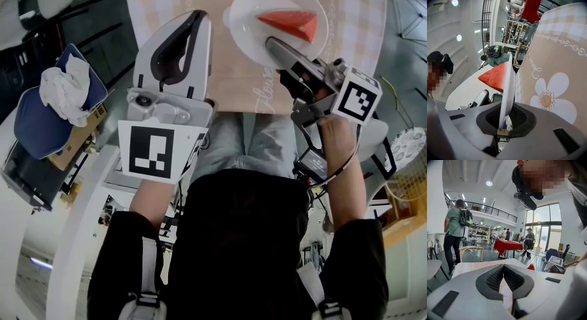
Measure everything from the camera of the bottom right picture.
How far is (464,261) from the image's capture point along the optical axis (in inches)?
40.41

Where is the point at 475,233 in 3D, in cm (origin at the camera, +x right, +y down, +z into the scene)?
(-269.8, -61.1, 348.9)

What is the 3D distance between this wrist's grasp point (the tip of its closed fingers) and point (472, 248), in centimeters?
76.7

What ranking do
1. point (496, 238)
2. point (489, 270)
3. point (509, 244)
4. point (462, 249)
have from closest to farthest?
point (489, 270), point (462, 249), point (509, 244), point (496, 238)

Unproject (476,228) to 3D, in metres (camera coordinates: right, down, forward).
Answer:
(-2.549, -1.017, 3.526)

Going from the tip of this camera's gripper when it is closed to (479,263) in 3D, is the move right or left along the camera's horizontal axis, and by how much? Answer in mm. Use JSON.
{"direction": "left", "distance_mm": 246}

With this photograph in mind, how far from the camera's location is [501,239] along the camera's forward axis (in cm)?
168.4

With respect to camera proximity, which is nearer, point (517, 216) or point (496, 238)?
point (496, 238)

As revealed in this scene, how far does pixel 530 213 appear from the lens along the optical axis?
14.779ft

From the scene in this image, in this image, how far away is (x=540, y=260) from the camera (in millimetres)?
2129

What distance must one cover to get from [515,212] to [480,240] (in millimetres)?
5076

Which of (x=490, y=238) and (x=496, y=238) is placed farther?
(x=490, y=238)

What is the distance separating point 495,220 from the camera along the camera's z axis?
4.212 m

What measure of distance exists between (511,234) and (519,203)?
407.3 centimetres

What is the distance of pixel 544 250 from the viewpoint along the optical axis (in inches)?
128.00

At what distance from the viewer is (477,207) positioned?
332.5 cm

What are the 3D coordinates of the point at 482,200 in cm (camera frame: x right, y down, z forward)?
(-230.6, -384.6, 343.5)

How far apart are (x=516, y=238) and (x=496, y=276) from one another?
5.091m

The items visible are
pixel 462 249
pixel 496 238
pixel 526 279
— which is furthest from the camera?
pixel 496 238

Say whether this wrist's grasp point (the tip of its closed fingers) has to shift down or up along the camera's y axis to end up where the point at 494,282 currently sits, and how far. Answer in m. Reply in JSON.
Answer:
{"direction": "down", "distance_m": 0.022}

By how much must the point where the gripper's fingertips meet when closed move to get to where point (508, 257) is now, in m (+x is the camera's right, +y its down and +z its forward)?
(0.068, 0.707, 1.865)

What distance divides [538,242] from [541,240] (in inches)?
11.18

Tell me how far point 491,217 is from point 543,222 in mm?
4566

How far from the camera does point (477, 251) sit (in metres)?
2.006

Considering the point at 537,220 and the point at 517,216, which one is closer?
the point at 537,220

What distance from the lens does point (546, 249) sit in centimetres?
286.4

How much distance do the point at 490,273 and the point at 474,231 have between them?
4.398 metres
